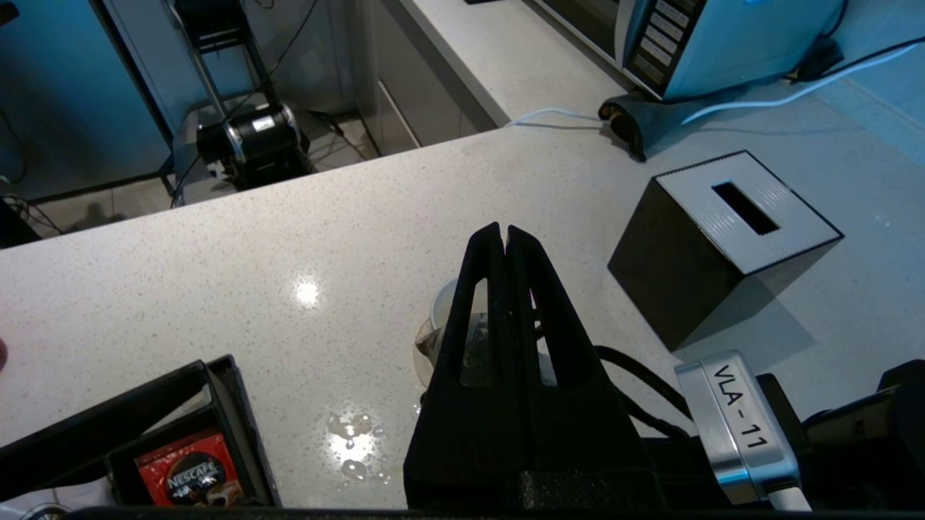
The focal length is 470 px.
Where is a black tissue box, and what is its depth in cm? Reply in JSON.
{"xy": [723, 238], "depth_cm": 42.6}
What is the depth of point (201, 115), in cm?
158.8
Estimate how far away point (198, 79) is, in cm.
153.7
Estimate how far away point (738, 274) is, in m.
0.41
